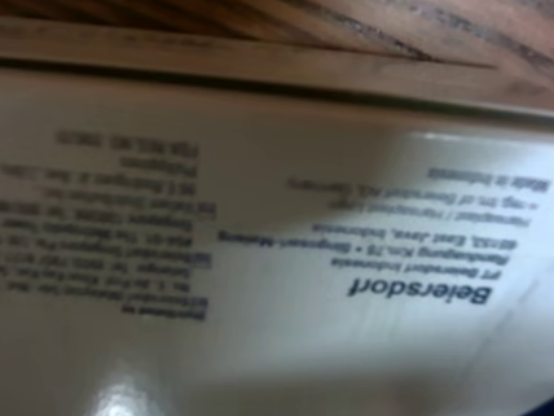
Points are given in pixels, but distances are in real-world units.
What's the straight distance from the point at column 421, row 9 over to the point at column 303, row 23? Use a full sentence.
Measured in 3D, the distance from the point at column 421, row 9 to the point at column 303, row 23 is 1.7 centimetres.
What's the straight distance from the point at column 157, row 7 over to the point at column 413, row 36? Use a full sentence.
Measured in 3D, the distance from the point at column 157, row 7 to the point at column 413, row 36 is 3.8 centimetres.
What's the straight distance from the point at column 246, row 5 over to the point at column 356, row 29? Use a full sentence.
Measured in 3D, the distance from the point at column 246, row 5 to the point at column 356, row 29 is 1.7 centimetres.
